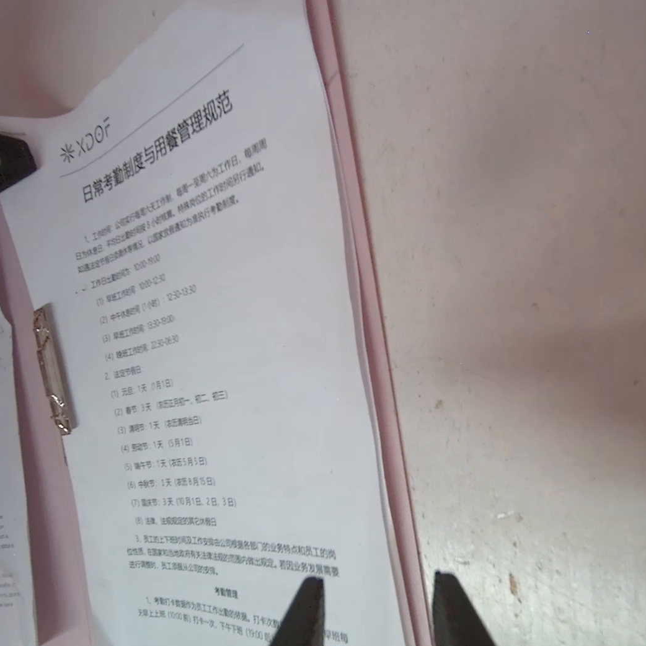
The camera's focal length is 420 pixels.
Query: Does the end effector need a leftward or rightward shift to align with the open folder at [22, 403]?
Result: left
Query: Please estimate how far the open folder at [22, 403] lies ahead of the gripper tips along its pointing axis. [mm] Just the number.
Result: 202
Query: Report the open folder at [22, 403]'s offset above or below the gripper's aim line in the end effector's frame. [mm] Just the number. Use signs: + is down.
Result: 76
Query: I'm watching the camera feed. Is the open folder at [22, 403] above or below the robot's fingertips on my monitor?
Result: above
